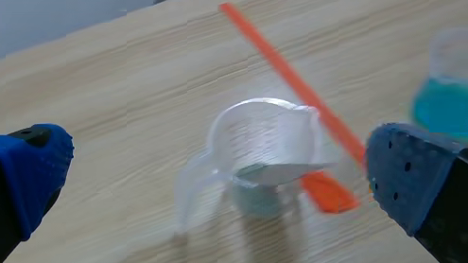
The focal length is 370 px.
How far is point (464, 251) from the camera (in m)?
0.080
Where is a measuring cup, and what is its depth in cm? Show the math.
Position in the image: (257, 133)
Edge pixels: (237, 104), (255, 216)
Span in pixels = sqrt((255 - 237)^2 + (216 - 104)^2) = 113 px
Physical span ≈ 11.2 cm
Distance from the camera = focal length * physical span / span in pixels = 370 * 11.2 / 113 = 36.7 cm
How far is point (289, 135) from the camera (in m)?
0.354
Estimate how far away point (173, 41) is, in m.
0.554
